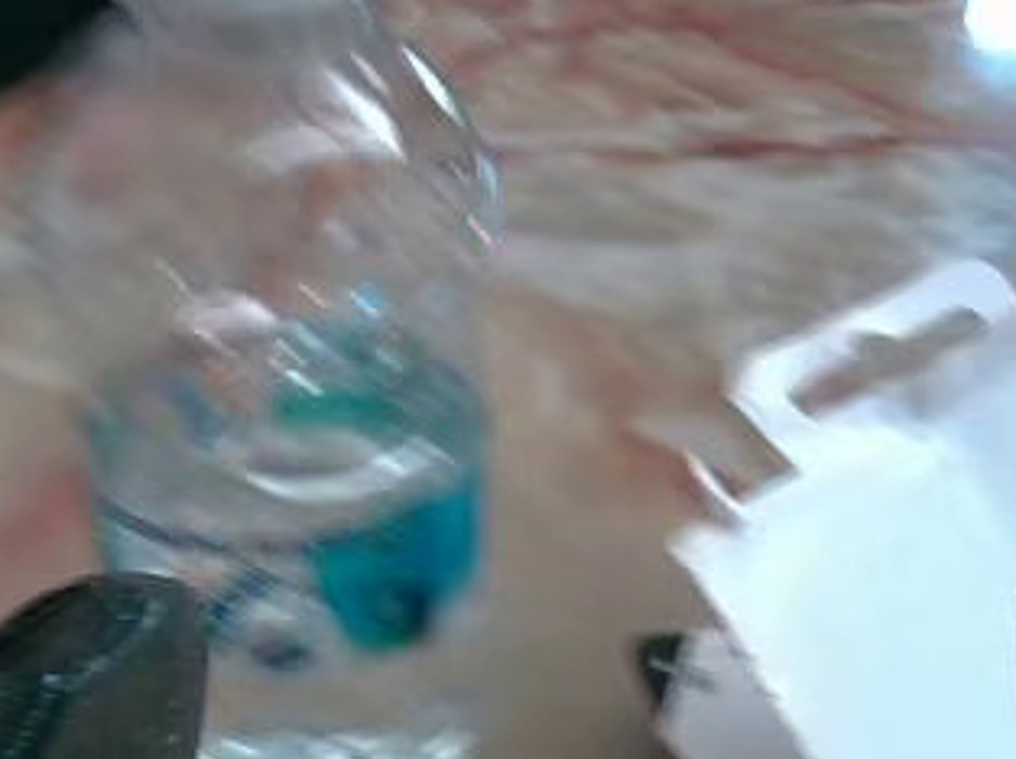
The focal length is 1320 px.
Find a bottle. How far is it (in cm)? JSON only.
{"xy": [264, 176], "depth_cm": 14.0}
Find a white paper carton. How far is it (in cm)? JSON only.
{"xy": [848, 724], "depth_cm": 16.7}
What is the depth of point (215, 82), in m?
0.136
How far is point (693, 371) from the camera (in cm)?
31.3
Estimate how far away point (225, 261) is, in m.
0.143
